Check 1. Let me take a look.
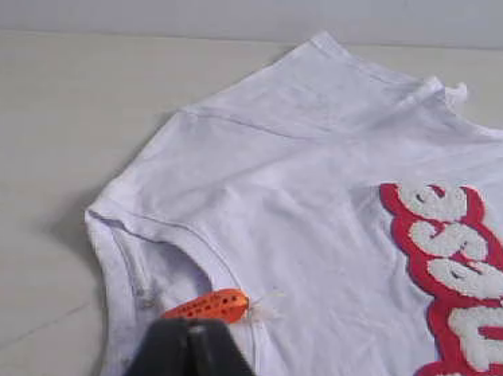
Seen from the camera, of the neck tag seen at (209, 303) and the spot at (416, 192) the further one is the spot at (416, 192).
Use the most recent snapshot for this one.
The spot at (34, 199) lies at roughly 42.5 centimeters from the camera.
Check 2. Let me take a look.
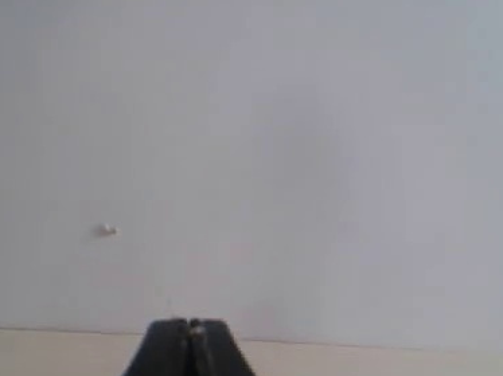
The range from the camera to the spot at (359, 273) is 80.4 centimeters.
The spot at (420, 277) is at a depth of 83.8 centimeters.
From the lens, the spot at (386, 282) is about 82.4 centimeters away.
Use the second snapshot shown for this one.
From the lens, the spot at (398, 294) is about 83.9 centimeters away.
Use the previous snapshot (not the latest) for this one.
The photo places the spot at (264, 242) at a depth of 41.7 centimeters.
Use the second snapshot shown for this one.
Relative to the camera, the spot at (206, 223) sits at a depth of 70.9 centimeters.
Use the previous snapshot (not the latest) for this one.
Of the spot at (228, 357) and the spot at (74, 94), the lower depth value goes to the spot at (228, 357).
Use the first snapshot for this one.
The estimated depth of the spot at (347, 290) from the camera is 39.1 centimeters.
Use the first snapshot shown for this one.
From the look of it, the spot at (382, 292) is 39.3 centimeters from the camera.
